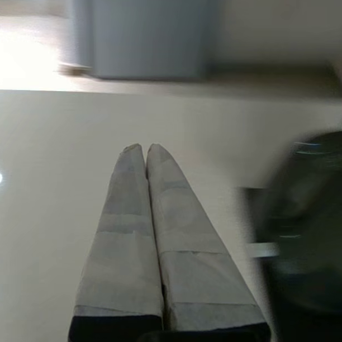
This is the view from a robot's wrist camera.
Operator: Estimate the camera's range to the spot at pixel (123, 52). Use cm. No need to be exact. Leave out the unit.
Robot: 165
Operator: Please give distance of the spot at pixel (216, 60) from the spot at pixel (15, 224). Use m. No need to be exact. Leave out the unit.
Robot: 1.53
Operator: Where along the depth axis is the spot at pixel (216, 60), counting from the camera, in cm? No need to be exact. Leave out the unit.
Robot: 182
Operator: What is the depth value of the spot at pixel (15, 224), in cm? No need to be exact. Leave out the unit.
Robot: 48
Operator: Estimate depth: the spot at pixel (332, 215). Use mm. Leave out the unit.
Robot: 382
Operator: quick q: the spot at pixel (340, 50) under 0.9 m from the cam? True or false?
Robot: False
